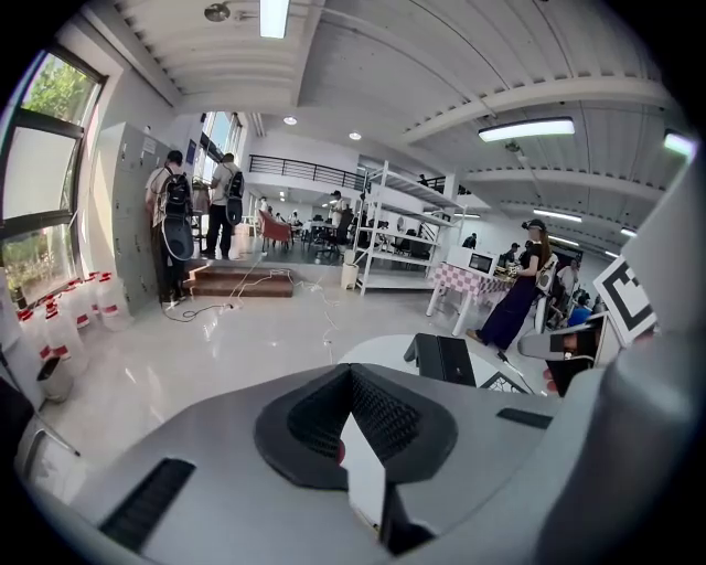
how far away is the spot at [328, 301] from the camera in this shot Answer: It's about 2.177 m away.
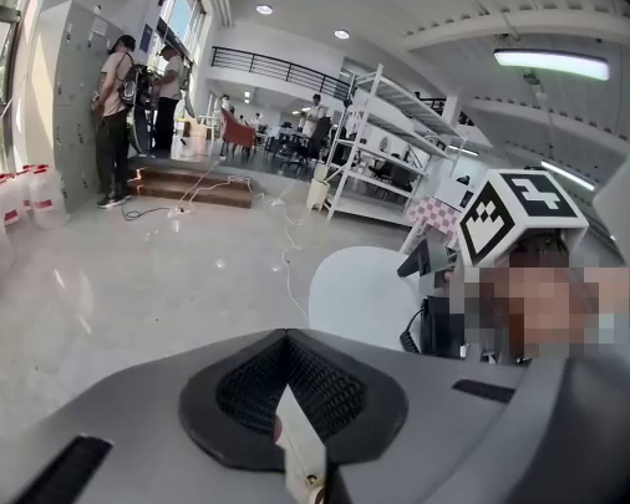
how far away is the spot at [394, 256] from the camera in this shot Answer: It's about 0.471 m away.
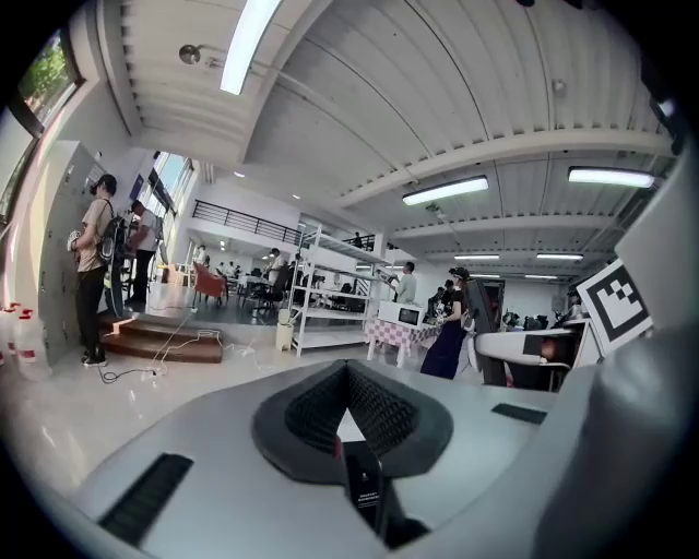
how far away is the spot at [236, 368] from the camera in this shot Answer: It's about 1.546 m away.
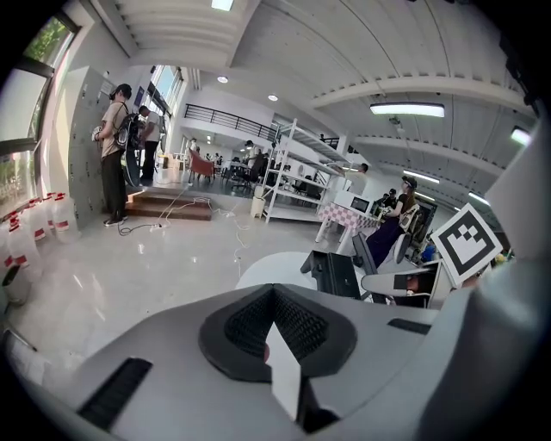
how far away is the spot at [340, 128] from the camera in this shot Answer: It's about 2.916 m away.
